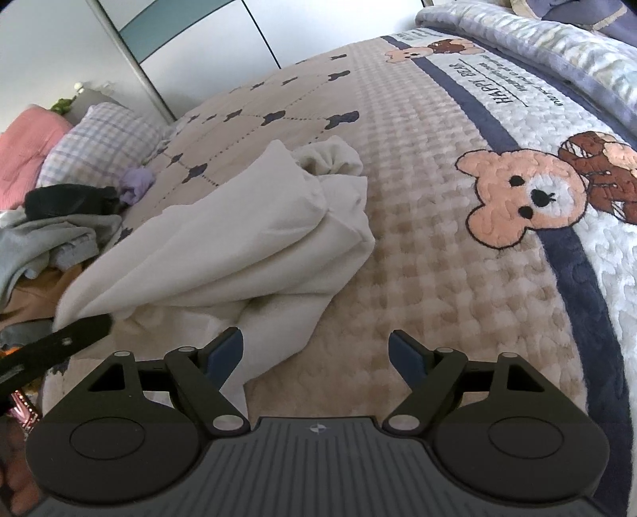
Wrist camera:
closer to camera: the spot at (339,340) or the spot at (457,495)? -> spot at (457,495)
If I'm looking through this camera, how far away is the bear blanket at pixel (438,247) (mm)? Leave out the unit. -> 214
Less than 60 millimeters between the lens and the spot at (178,296)? (yes/no) -> No.
What's the depth of the spot at (266,445) in this frame (mm)? Leave out the unit. -> 49
Camera distance of the spot at (372,101) (mm)? Leave out the unit. -> 441
Tell me the distance from the viewpoint to the spot at (549,267). Answer in mm. Leave out the unit. -> 161
camera to the spot at (393,159) distance pls
Answer in mm. Leave out the unit. -> 306
how far is it the spot at (266,445) to the bear blanket at pixel (438,247)
Answer in mm. Leave out the unit. -> 200
